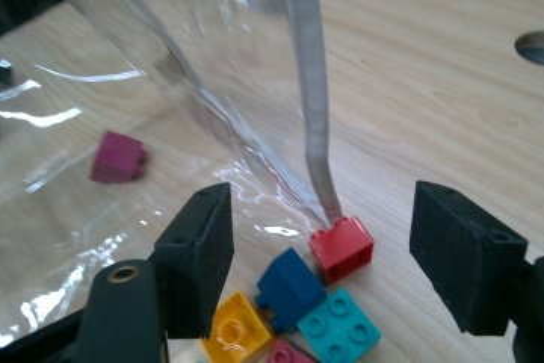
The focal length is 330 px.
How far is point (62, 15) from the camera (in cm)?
44.0
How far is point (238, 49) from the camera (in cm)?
34.1
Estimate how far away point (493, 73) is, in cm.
27.2
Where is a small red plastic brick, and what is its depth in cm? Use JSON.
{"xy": [342, 245], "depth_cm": 17.9}
